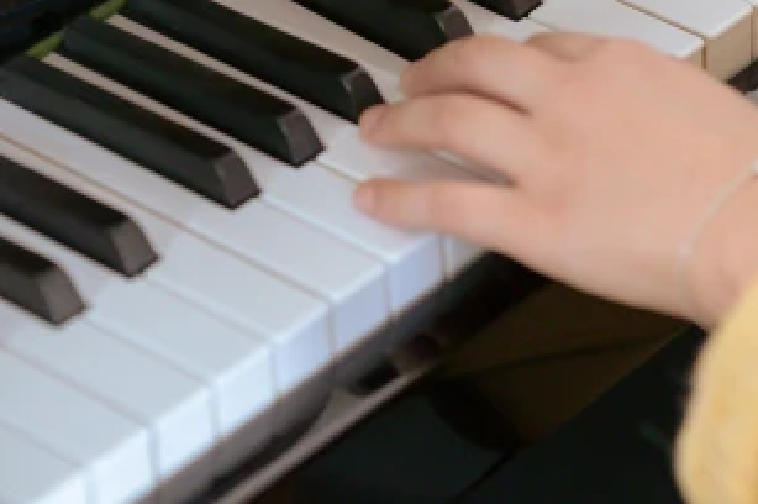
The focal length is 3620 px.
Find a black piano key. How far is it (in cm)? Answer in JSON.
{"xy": [193, 90], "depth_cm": 115.7}
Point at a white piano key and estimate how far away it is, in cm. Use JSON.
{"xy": [556, 6], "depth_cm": 119.4}
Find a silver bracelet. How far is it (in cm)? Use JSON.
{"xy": [719, 206], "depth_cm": 103.9}
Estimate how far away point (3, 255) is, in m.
1.088
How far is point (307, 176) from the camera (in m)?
1.127
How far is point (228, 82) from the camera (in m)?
1.159
